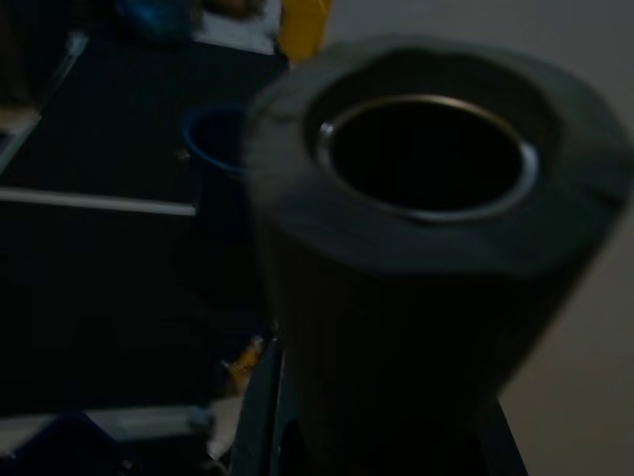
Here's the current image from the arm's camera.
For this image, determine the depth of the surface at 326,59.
roughly 4 centimeters
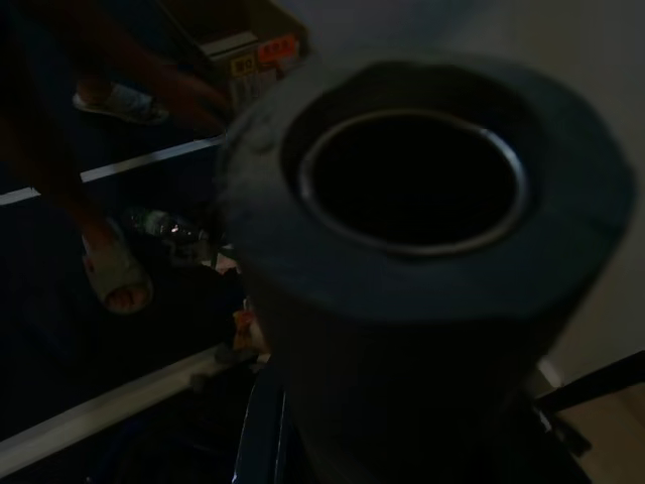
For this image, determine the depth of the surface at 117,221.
roughly 91 centimeters
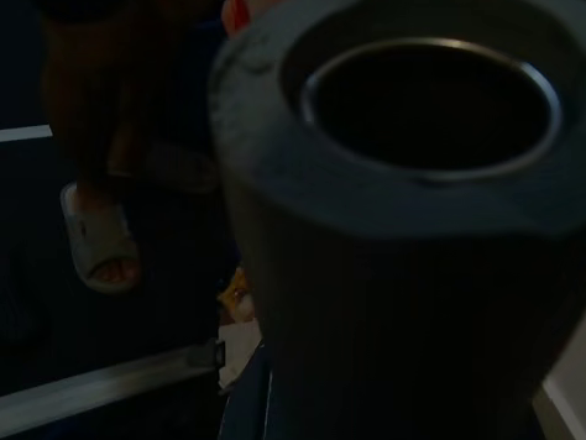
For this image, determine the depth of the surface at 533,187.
roughly 4 centimeters
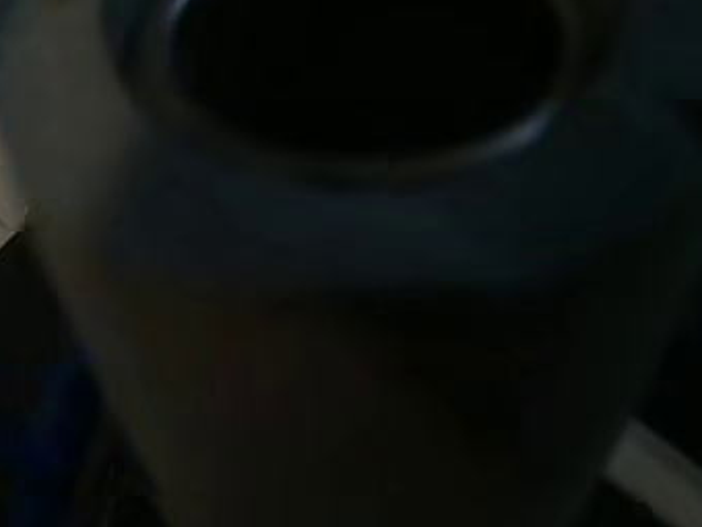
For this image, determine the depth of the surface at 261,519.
roughly 6 centimeters
